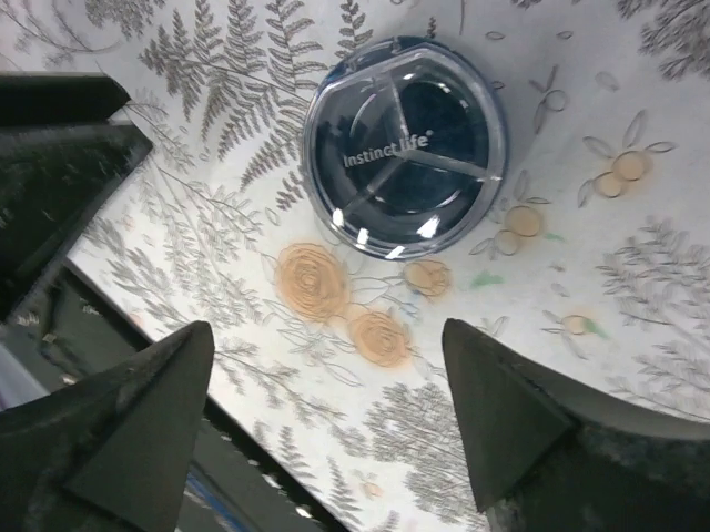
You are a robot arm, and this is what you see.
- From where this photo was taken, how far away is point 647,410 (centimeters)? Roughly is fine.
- About 8 cm from the camera.
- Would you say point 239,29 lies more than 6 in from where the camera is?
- yes
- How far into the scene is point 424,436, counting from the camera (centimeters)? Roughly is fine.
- 23 cm from the camera.
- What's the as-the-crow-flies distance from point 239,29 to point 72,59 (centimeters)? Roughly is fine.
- Estimated: 11 cm.
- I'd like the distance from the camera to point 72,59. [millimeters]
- 247 mm from the camera.
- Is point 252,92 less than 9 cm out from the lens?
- no
